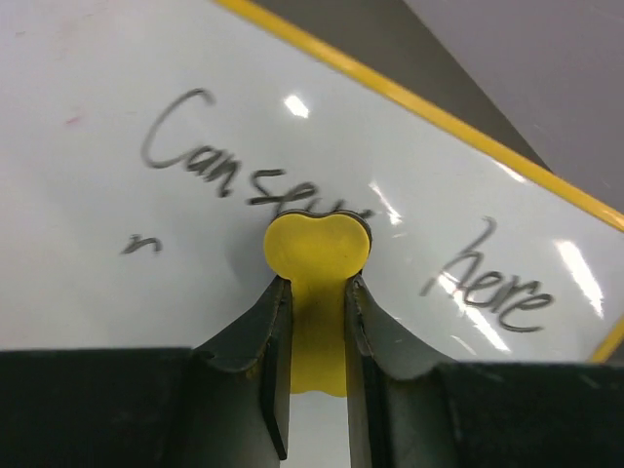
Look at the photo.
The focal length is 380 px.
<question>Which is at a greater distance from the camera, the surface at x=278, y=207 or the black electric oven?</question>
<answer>I can't answer that: there isn't a black electric oven in the photo.</answer>
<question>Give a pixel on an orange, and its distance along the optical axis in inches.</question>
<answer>I can't answer that: there isn't an orange in the photo.</answer>
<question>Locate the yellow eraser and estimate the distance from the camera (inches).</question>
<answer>x=318, y=249, 5.0 inches</answer>
